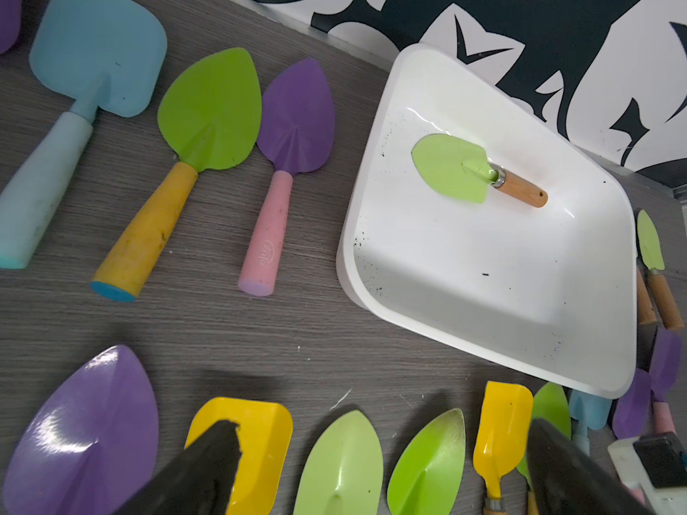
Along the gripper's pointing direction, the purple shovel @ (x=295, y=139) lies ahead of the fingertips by 244 millimetres.
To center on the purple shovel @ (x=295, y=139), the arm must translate left.
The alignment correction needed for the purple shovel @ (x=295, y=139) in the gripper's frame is 73 millimetres left and 51 millimetres up.
